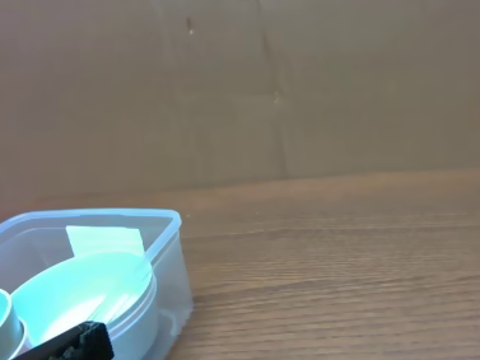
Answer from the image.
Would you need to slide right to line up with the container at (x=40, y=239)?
No
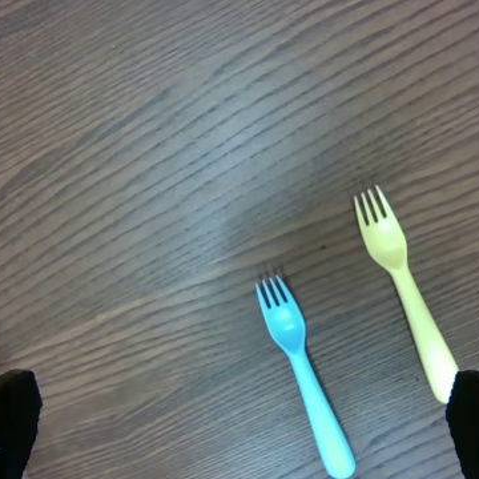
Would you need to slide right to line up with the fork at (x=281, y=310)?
Yes
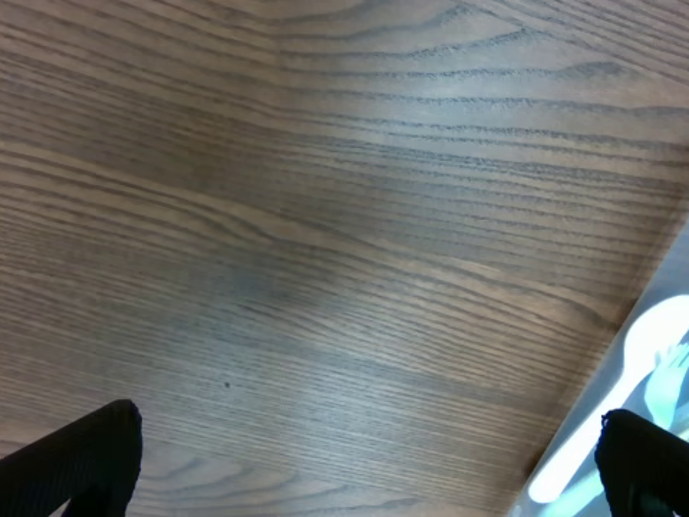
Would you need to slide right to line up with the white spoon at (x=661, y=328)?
Yes
